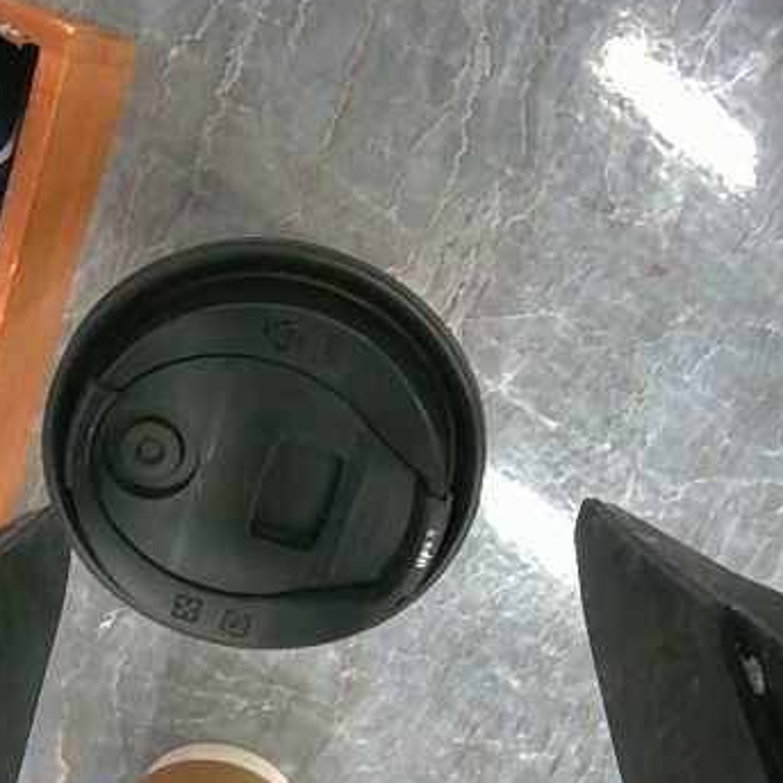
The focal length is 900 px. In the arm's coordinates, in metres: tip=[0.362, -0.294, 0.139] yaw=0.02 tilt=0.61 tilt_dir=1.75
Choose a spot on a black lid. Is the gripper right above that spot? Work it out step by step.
Black lid: pixel (262, 431)
Where the gripper would land: (333, 482)
Gap right in the image ≈ -0.014 m
Gap up in the image ≈ 0.010 m
Image right, in the arm's axes = (cos(yaw), sin(yaw)) = (cos(0.02), sin(0.02)) = (1.000, 0.020)
Image up, in the arm's axes = (-sin(yaw), cos(yaw)) = (-0.020, 1.000)
Move = gap right * image right + gap up * image up = -0.014 * (1.000, 0.020) + 0.010 * (-0.020, 1.000) = (-0.014, 0.010) m
Target = tip + move = (0.362, -0.294) + (-0.014, 0.010) = (0.348, -0.284) m
Length of the move = sqrt((-0.014)^2 + 0.010^2) = 0.017 m
Lined up (within 0.02 m)? 0.017 < 0.02, so yes
